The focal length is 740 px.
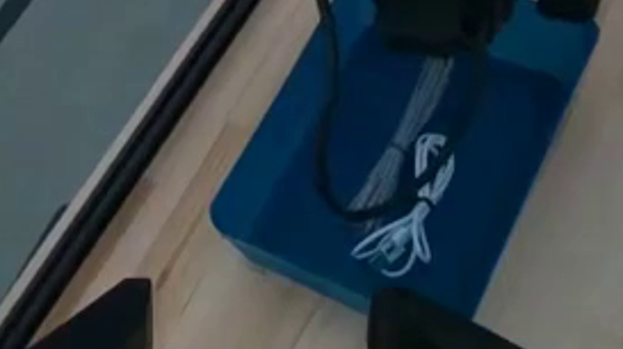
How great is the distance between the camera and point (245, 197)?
1.787 feet

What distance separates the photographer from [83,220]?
0.58 metres

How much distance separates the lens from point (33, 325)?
542 mm

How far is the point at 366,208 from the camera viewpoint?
0.57 m

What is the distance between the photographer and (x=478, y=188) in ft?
1.88

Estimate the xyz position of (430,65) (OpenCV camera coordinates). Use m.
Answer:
(0.094, -0.089, 0.624)

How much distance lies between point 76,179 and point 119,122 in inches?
6.22

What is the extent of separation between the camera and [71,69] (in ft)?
5.43

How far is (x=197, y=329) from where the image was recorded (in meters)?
0.54

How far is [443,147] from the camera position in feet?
1.91

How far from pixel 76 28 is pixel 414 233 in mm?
1377

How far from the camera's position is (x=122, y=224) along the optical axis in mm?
583

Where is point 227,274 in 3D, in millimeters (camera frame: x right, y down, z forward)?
(-65, 76, 558)

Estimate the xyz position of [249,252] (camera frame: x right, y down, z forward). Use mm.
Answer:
(-45, 55, 521)

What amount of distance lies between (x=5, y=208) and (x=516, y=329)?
49.49 inches

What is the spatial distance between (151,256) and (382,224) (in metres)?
0.18

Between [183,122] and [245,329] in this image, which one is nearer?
[245,329]

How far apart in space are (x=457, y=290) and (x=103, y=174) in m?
0.29

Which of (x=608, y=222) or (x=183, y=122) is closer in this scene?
(x=608, y=222)

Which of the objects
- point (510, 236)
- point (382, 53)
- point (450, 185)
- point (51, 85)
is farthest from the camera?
point (51, 85)

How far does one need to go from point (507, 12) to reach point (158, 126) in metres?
0.29

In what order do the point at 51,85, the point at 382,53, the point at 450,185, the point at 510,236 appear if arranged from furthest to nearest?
the point at 51,85 → the point at 382,53 → the point at 450,185 → the point at 510,236
